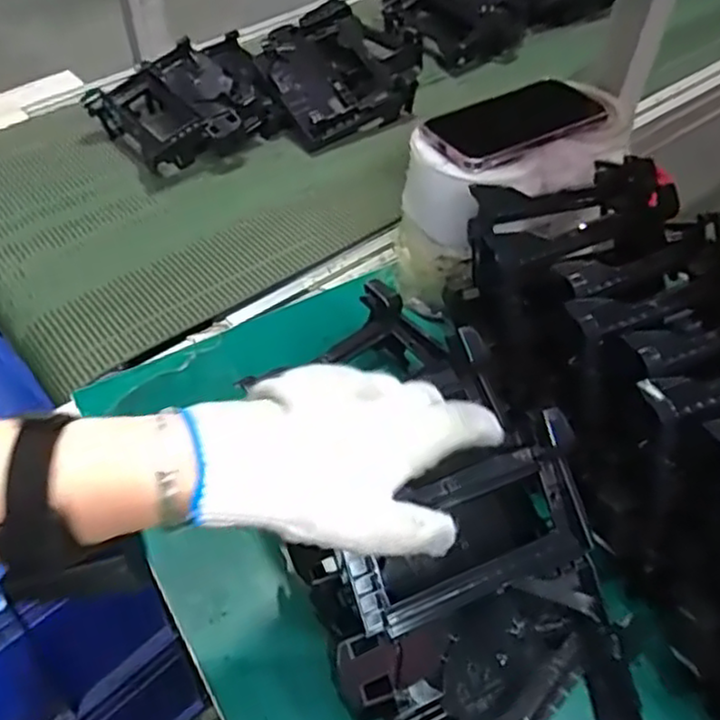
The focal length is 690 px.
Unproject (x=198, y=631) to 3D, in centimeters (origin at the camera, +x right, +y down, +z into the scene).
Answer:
(-11.2, 18.8, 47.6)

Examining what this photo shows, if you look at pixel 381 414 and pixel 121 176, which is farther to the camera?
pixel 121 176

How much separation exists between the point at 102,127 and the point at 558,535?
2.586 ft

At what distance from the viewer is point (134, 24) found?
3.367 feet

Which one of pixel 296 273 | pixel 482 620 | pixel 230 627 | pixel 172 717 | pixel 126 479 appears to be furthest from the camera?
pixel 172 717

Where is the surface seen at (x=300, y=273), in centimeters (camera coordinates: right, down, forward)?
(-6.4, -9.4, 74.6)

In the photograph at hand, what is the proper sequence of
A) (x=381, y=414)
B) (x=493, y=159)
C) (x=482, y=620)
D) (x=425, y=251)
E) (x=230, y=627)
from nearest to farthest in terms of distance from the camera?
(x=381, y=414) < (x=482, y=620) < (x=230, y=627) < (x=493, y=159) < (x=425, y=251)

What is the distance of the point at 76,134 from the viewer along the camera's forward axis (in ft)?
3.031

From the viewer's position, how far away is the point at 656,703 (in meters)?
0.446

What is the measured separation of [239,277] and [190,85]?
0.318 metres

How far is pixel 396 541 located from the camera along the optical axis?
34.7cm

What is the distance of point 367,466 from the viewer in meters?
0.346

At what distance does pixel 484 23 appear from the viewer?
1.029 metres

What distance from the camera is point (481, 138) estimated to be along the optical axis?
61.4 centimetres

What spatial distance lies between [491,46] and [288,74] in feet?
1.098

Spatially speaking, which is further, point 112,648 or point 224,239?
point 112,648

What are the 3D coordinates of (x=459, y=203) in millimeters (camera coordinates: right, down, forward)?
(86, -135, 594)

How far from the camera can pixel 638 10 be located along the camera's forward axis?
2.050ft

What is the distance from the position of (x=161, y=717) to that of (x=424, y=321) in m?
0.870

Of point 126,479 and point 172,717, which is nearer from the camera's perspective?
point 126,479

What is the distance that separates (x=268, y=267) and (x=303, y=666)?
42.9cm

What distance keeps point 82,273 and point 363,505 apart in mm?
535

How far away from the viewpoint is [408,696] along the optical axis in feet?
1.311
